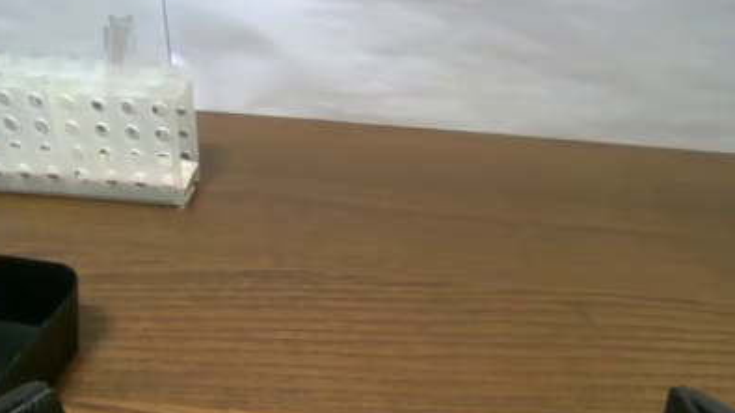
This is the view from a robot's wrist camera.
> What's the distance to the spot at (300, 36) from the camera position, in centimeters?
Approx. 59.9 centimetres.
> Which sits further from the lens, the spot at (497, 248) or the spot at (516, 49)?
The spot at (516, 49).
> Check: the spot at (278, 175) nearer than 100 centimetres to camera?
Yes.
